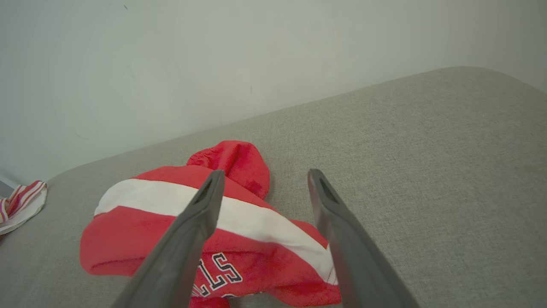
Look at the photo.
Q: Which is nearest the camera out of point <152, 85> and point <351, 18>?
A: Point <351, 18>.
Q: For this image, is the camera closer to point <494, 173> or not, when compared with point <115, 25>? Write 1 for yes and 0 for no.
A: 1
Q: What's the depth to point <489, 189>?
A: 17.3 cm.
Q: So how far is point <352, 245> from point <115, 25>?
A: 58.6 cm.
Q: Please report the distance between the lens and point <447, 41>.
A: 42.7 cm.
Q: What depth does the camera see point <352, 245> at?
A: 6.7 cm.
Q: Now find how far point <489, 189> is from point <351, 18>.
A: 38.4 cm.
